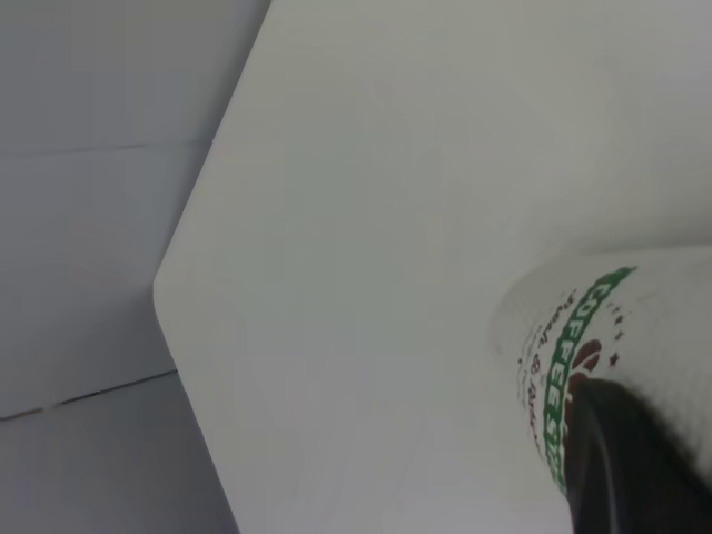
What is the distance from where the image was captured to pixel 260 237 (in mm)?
467

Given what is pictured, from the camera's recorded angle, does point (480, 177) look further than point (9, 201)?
No

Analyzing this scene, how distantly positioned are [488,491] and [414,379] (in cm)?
6.6

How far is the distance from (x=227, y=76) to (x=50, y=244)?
23.2 centimetres

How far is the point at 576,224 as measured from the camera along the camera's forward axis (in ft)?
0.862

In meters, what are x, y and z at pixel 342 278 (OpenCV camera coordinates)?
(-0.013, 0.002, 0.394)

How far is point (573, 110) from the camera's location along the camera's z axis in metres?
0.253

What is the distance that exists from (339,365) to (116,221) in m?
0.322

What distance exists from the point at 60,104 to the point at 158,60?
0.258 ft

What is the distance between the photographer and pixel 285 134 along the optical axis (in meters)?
0.415

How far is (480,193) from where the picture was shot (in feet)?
0.977

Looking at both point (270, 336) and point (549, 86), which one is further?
point (270, 336)

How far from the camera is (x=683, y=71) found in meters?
0.219

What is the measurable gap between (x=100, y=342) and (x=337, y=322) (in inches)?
18.06

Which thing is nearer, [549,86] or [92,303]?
[549,86]

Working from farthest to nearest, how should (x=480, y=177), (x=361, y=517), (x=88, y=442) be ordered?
(x=88, y=442) > (x=361, y=517) > (x=480, y=177)

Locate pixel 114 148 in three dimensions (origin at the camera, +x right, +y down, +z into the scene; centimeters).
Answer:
(-20.3, -10.3, 56.0)

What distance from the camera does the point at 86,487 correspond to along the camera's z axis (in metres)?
0.741

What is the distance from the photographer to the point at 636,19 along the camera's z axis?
22.8 cm

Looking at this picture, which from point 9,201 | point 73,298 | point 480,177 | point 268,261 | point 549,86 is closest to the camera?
point 549,86

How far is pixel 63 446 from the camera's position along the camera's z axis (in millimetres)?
760

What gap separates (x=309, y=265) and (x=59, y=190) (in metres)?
0.276

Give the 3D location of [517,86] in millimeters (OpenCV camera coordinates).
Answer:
(61, -75, 270)
